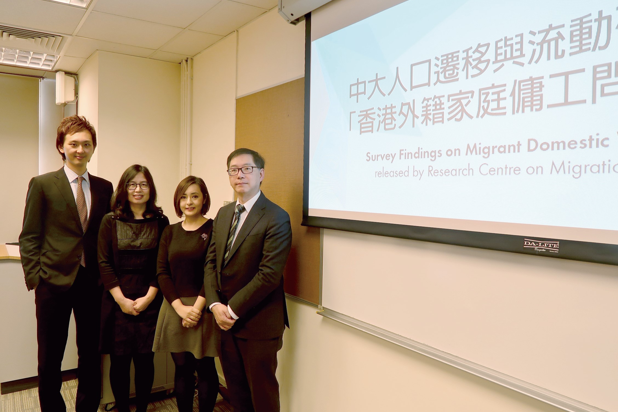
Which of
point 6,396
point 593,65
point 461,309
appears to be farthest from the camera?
point 6,396

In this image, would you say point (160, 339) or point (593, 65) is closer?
point (593, 65)

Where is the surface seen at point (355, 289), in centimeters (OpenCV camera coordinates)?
(22, 39, 192)

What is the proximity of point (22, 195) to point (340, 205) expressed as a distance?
4.38 m

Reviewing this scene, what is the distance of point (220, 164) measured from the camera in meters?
3.22

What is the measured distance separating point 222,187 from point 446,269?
2.07 metres

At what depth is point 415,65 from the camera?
1.58 metres

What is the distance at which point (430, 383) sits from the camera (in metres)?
1.60

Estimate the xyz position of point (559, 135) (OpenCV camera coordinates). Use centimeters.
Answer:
(72, -20, 119)

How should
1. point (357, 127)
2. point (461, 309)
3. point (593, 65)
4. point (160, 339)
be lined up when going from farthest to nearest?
point (160, 339) > point (357, 127) > point (461, 309) > point (593, 65)

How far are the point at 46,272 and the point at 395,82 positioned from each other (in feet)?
6.63

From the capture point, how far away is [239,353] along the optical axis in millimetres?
2047

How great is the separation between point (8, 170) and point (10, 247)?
1699mm

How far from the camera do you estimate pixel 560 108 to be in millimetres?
1183

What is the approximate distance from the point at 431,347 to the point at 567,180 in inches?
30.6

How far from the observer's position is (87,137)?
2.32 metres

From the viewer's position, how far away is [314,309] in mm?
2206

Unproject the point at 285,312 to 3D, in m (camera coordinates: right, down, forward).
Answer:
(-0.12, 0.55, 2.13)

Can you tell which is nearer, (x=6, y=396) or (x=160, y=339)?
(x=160, y=339)

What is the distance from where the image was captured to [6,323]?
289cm

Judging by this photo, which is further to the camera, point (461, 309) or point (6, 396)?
point (6, 396)

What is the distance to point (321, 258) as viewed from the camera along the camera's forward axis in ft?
6.97

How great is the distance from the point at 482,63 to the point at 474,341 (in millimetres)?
944
